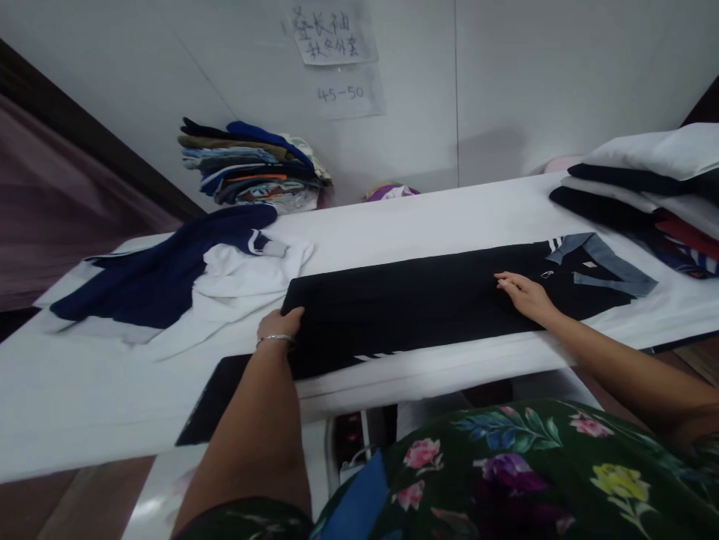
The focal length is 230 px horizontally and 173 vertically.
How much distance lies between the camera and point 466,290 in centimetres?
43.0

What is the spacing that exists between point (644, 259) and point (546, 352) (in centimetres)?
38.5

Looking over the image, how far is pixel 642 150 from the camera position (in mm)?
317

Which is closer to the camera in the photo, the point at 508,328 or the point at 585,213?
the point at 508,328

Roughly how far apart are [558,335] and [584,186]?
1.843ft

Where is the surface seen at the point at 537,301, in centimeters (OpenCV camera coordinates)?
(29.1, 6.9, 32.0)

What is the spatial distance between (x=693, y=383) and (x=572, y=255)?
36.5 cm

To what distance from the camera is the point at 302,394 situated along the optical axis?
0.417m

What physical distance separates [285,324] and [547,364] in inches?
18.29

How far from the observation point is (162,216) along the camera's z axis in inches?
72.10

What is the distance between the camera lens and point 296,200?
116.0 cm

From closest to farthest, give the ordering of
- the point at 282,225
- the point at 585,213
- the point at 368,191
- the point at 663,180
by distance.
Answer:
1. the point at 663,180
2. the point at 585,213
3. the point at 282,225
4. the point at 368,191

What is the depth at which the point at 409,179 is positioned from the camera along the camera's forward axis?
4.518 ft

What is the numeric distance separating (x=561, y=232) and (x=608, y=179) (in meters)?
0.193

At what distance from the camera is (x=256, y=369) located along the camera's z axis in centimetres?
39.7

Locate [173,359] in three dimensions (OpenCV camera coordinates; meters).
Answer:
(-0.359, 0.243, 0.601)

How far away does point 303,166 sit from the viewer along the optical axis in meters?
1.111

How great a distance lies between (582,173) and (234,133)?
1.350 m

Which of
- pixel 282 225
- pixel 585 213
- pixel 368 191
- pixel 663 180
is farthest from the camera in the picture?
pixel 368 191

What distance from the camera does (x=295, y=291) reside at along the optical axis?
1.885ft

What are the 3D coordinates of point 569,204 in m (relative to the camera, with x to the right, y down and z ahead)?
(0.623, -0.267, 0.556)

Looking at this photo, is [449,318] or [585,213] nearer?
[449,318]

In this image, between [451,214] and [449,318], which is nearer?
[449,318]
